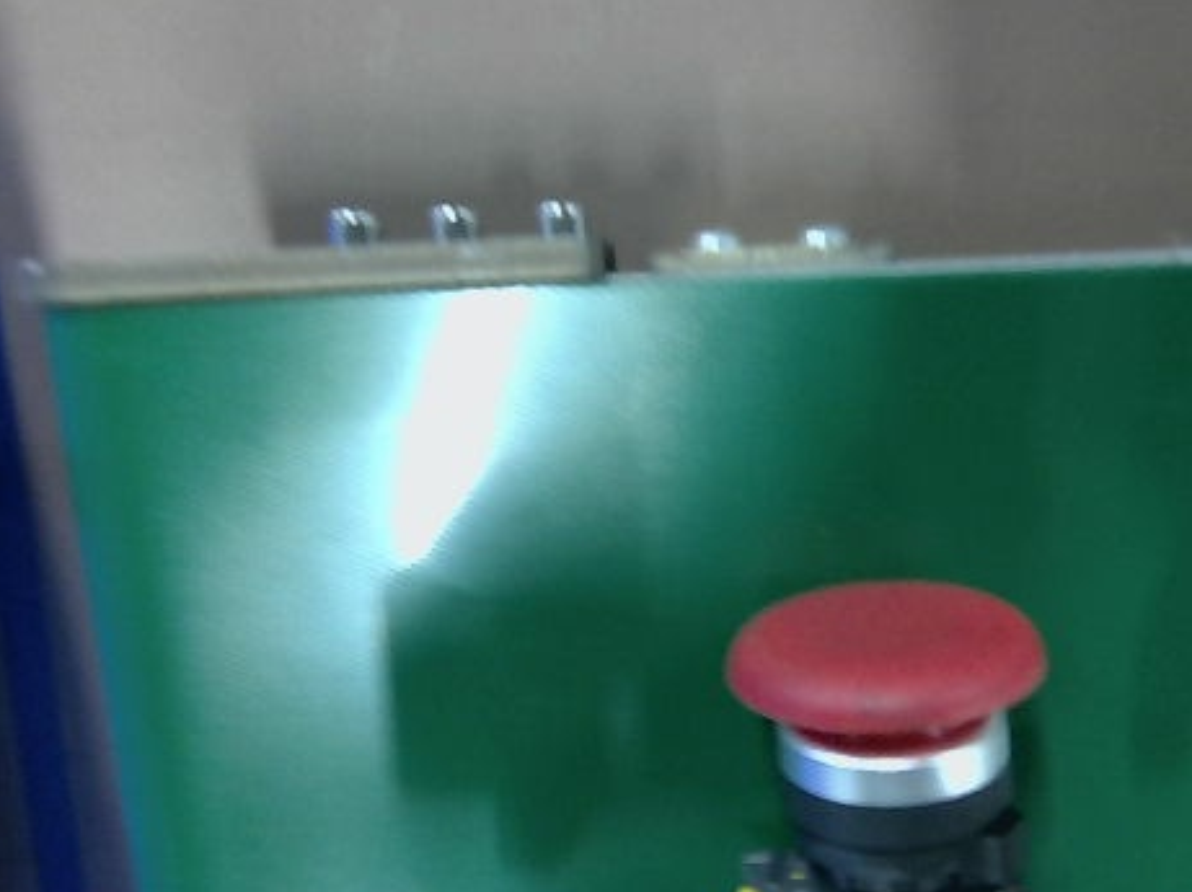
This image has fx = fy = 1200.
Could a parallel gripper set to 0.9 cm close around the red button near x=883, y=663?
no
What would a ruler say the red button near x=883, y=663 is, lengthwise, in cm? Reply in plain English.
The longest visible dimension of the red button near x=883, y=663 is 4.4 cm.
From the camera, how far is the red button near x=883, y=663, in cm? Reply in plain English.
The depth at the red button near x=883, y=663 is 16.0 cm.
